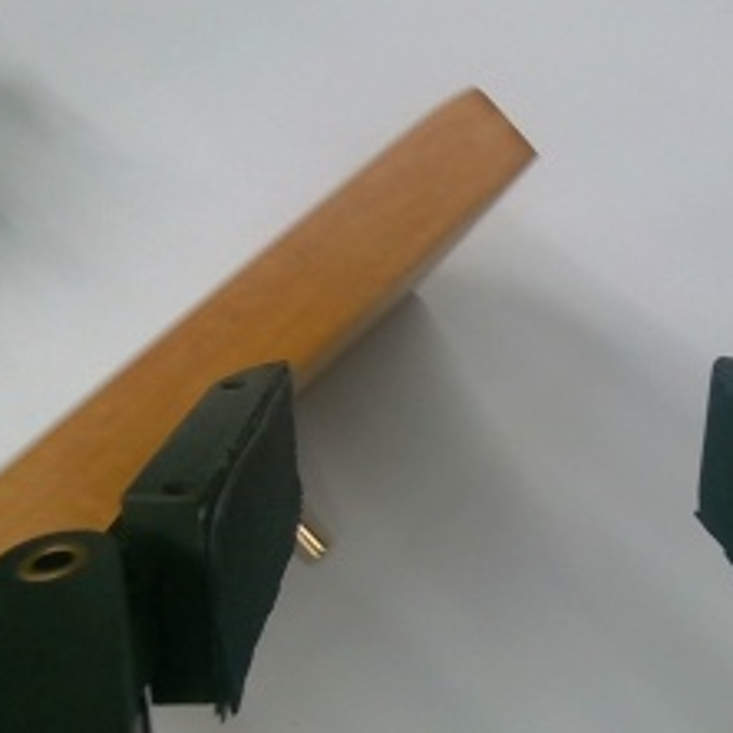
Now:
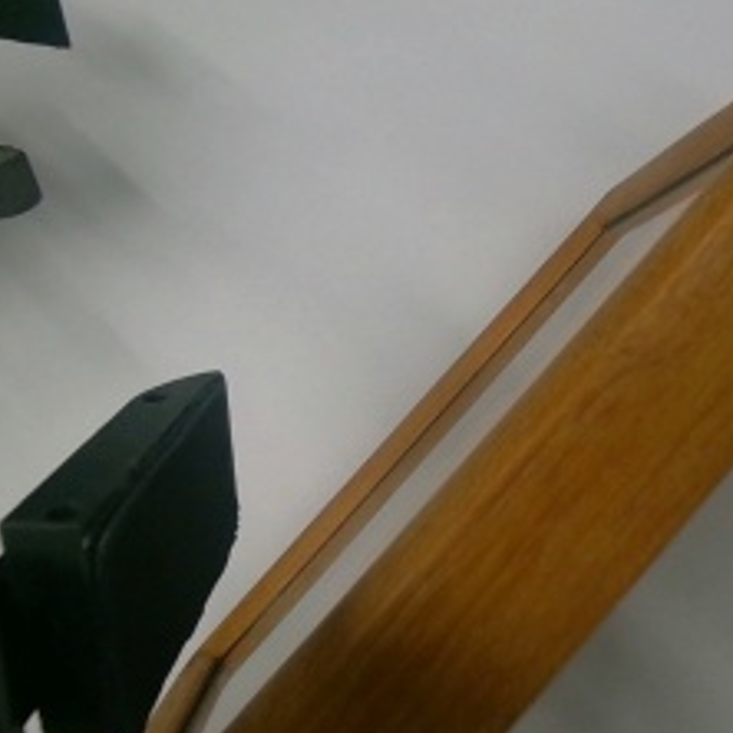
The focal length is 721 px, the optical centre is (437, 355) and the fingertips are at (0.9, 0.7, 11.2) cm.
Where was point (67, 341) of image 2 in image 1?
out of view
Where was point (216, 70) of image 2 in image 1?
[84, 121]
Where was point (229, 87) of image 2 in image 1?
[92, 133]
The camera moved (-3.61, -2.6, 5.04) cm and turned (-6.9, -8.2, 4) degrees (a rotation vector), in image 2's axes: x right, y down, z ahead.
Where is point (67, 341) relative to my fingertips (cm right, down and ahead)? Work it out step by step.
Match in image 1: out of view, so can't triangulate
Depth by eye ≈ 24.8 cm
Right of the camera = (x − centre x) × depth ÷ focal length = (67 − 437) × 24.8 ÷ 721 = -12.7 cm
Down from the camera = (y − centre y) × depth ÷ focal length = (341 − 355) × 24.8 ÷ 721 = -0.5 cm
Offset = (right, down, depth) − fingertips = (-12.7, -0.5, 24.8) − (0.9, 0.7, 11.2) = (-13.6, -1.2, 13.6) cm
Would closing now pinch that exact spot? no
